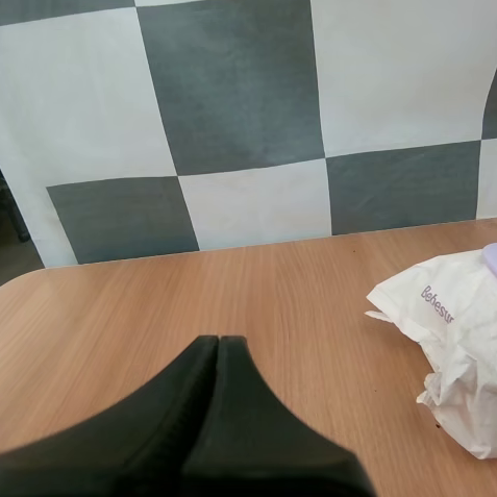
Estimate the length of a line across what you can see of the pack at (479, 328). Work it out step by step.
Actual size ≈ 12.1 cm
Edges: (473, 251), (491, 458)
Apparent size = √((491 − 473)² + (458 − 251)²) = 208 px
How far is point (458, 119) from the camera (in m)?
0.39
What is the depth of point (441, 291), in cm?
24.9
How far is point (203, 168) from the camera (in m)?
0.41
